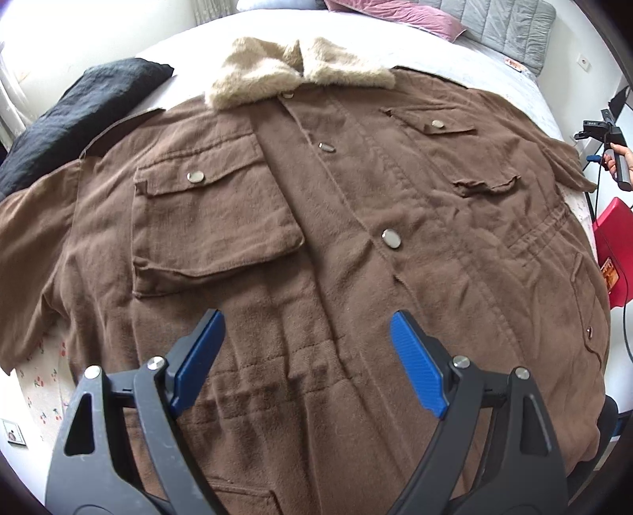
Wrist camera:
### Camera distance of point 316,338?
It's 13.5 centimeters away.

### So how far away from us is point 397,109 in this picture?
Around 25.5 centimeters.

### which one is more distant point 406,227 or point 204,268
point 406,227

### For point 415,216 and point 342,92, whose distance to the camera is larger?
That would be point 342,92.

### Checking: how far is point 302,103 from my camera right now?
Looks like 25.2 centimeters.

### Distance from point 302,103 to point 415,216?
Just about 18.9 centimeters.

